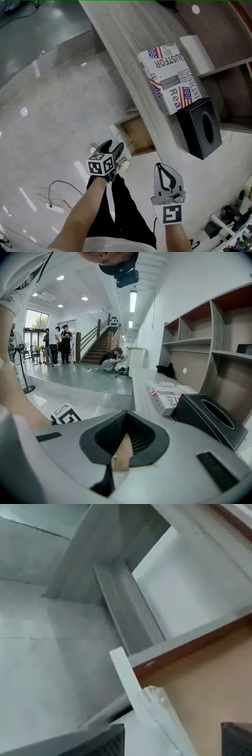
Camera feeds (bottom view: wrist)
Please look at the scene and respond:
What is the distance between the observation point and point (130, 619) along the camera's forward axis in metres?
0.707

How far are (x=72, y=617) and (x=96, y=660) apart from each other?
0.263 metres

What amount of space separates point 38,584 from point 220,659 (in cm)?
97.0

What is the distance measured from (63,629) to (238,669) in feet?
2.638

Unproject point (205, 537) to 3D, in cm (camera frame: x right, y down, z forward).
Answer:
(12.5, -15.7, 26.4)

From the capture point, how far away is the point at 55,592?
922 mm

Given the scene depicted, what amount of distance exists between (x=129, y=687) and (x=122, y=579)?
73.0 cm

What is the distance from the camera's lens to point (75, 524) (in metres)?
0.995

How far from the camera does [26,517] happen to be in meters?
0.722

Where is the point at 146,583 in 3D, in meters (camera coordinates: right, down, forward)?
(0.101, -0.252, 0.966)

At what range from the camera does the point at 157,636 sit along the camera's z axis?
0.666 m

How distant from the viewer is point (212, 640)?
22.7 cm

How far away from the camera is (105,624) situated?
3.431 feet

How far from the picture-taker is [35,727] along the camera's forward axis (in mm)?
576

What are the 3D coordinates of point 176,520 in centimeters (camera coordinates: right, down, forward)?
(8.8, -21.5, 31.5)

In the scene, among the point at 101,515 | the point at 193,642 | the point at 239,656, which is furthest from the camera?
the point at 101,515

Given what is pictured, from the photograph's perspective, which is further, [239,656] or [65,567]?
[65,567]

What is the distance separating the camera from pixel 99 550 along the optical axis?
2.596ft

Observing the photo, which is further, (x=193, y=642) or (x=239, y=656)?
(x=239, y=656)

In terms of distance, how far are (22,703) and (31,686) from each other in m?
0.072

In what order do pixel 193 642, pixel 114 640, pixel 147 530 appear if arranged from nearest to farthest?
1. pixel 193 642
2. pixel 147 530
3. pixel 114 640

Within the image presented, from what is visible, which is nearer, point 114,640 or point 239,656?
point 239,656
